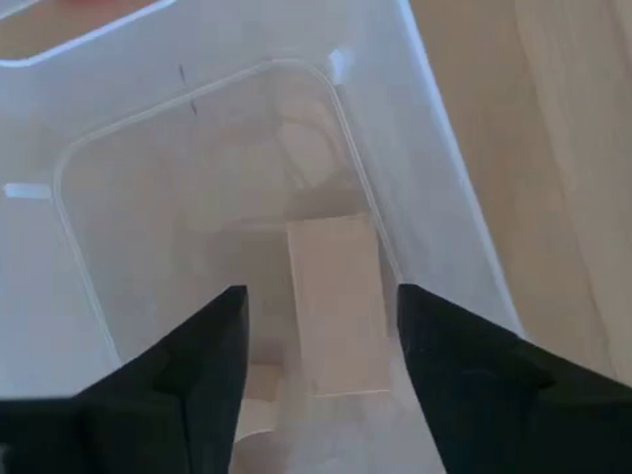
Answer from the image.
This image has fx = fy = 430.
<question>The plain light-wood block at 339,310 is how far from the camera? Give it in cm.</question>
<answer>approximately 14.8 cm</answer>
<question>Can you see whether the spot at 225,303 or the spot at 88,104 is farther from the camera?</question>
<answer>the spot at 88,104</answer>
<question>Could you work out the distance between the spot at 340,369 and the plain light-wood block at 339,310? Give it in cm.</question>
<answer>approximately 2.0 cm</answer>
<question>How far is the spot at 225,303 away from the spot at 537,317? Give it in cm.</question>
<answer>approximately 12.3 cm</answer>
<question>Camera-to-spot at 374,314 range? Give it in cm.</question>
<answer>approximately 14.9 cm</answer>
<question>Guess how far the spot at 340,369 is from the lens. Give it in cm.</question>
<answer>approximately 14.8 cm</answer>
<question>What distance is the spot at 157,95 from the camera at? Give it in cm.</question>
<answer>approximately 15.7 cm</answer>
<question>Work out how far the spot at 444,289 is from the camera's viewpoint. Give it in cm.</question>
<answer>approximately 16.3 cm</answer>
